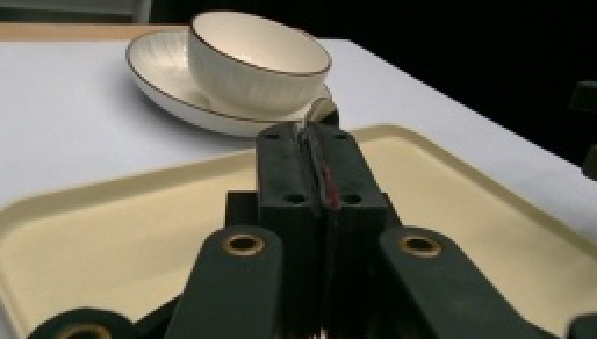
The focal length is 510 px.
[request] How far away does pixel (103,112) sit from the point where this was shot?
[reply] 37.1 cm
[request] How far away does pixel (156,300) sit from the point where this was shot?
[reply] 23.9 cm
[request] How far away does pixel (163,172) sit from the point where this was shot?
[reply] 30.6 cm
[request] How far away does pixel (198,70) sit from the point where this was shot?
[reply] 36.7 cm
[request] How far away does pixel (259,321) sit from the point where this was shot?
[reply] 5.8 cm
